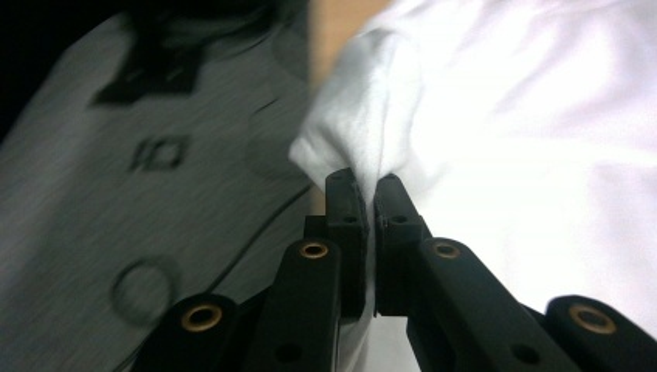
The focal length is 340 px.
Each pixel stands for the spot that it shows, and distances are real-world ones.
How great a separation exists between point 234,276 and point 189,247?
0.165m

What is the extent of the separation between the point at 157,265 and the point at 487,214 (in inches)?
37.56

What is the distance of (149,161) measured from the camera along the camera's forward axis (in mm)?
1115

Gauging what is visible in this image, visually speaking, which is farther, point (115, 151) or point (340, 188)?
point (115, 151)

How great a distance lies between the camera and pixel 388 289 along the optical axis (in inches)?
3.23

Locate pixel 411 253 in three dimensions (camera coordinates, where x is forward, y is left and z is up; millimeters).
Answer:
(76, -19, -15)

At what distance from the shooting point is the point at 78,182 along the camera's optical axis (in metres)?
1.072

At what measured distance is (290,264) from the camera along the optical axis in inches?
2.72

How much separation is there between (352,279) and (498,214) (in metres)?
0.168

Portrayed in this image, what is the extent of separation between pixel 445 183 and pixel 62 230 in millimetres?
1164

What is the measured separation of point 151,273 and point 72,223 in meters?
0.313

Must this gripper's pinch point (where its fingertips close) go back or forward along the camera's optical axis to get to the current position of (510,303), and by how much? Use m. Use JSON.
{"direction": "back", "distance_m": 0.056}

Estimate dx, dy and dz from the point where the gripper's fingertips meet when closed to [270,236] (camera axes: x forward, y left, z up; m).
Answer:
(0.879, 0.181, -0.140)

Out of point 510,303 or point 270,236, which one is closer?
point 510,303

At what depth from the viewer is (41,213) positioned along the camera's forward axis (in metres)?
1.016

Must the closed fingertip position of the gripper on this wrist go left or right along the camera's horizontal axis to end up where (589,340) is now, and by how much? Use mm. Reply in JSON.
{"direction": "right", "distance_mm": 31}

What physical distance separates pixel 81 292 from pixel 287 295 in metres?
1.102

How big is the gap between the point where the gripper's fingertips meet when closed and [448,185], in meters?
0.131

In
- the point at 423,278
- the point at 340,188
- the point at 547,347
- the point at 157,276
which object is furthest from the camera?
the point at 157,276

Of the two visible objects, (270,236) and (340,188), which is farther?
(270,236)

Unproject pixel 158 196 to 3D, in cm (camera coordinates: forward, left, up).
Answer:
(105.2, 53.3, -3.1)

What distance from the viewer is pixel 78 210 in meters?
1.023

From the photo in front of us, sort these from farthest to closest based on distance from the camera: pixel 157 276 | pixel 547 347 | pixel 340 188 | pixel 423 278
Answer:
pixel 157 276
pixel 340 188
pixel 423 278
pixel 547 347

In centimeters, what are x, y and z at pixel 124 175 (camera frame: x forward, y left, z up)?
(108.6, 66.2, 3.4)

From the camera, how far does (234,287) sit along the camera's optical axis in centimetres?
91.3

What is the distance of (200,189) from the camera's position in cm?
106.7

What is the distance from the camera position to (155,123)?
120.1 cm
